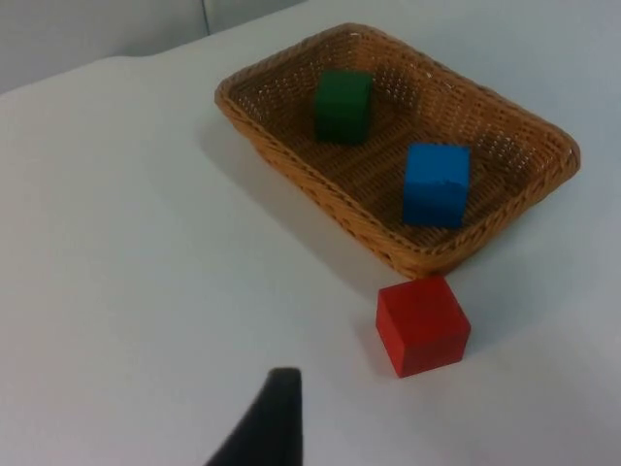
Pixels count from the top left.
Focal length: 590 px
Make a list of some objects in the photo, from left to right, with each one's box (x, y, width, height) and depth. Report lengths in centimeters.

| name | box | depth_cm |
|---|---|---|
| brown wicker basket | [215, 24, 365, 255] | 52.5 |
| green cube | [314, 70, 59, 75] | 54.1 |
| red cube | [376, 276, 95, 102] | 40.1 |
| blue cube | [403, 144, 67, 84] | 47.2 |

